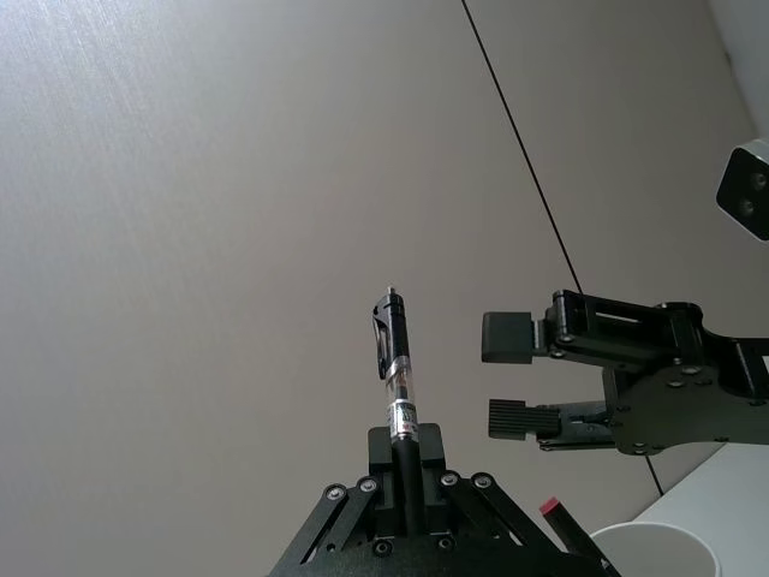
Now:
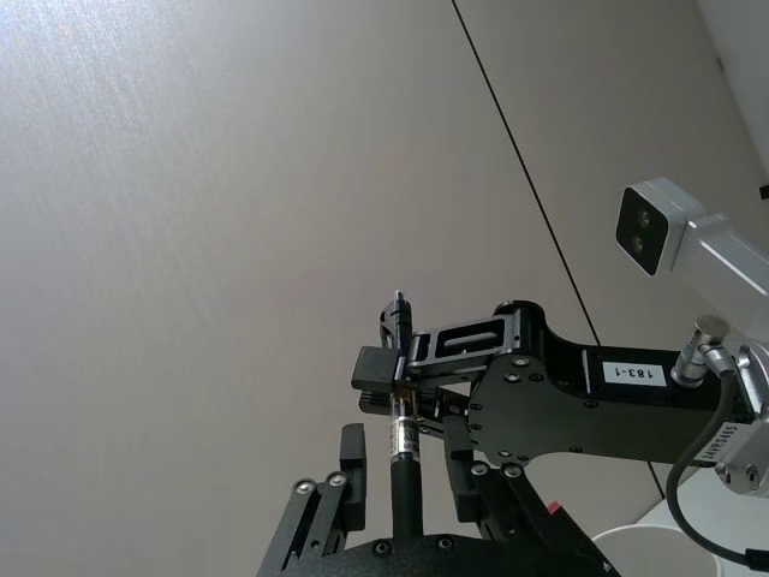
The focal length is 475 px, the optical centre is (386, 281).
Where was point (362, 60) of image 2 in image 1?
[365, 50]
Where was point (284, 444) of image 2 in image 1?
[283, 436]
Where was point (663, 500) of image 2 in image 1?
[662, 497]
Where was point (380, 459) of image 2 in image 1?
hidden
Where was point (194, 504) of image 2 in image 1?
[192, 495]
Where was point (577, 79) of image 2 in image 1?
[583, 73]
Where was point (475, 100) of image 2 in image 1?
[479, 92]
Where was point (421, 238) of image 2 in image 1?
[423, 231]
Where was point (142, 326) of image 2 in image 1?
[141, 316]
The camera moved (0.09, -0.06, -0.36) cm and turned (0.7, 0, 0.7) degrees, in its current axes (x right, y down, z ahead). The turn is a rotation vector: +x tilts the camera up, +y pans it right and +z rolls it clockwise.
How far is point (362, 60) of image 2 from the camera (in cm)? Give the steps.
In image 1: (365, 50)
Lens distortion: small
With the camera's turn undone = (365, 50) rotated by (-0.7, 0, -0.7) degrees = (362, 57)
Shift in y = 57 − 60 = -3 px, too small to triangulate
Depth by eye ≈ 48.6 cm
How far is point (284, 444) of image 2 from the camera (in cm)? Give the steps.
In image 1: (283, 436)
Lens distortion: small
With the camera's turn undone = (283, 436) rotated by (-0.7, 0, -0.7) degrees = (285, 444)
Shift in x = 285 − 284 = 1 px, too small to triangulate
Depth by eye ≈ 39.3 cm
